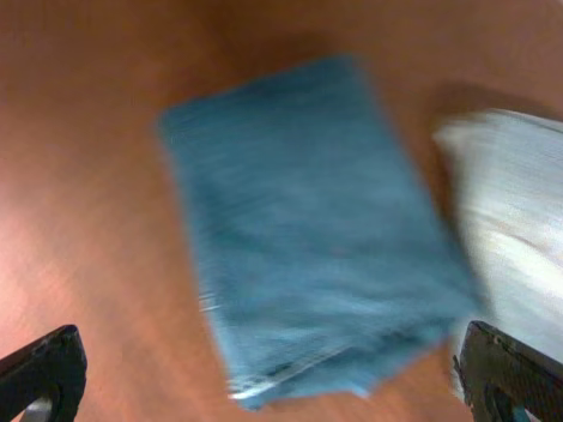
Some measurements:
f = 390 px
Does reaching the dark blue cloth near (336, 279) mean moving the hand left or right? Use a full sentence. The dark blue cloth near (336, 279) lies to the gripper's right.
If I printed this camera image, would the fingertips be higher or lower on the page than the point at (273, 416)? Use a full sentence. In the camera image, the fingertips appear higher than the point at (273, 416).
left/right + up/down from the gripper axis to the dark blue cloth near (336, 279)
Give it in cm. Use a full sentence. To center the dark blue cloth near (336, 279) on the tool axis, the gripper moves 4.0 cm to the right and 8.6 cm down.
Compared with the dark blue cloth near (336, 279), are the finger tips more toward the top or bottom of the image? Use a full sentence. The finger tips are closer to the bottom edge than the dark blue cloth near (336, 279).
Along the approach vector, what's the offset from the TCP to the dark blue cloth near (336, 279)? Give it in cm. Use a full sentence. The forward offset of the dark blue cloth near (336, 279) from the gripper's fingertips along the gripper's pointing direction is 14.2 cm.
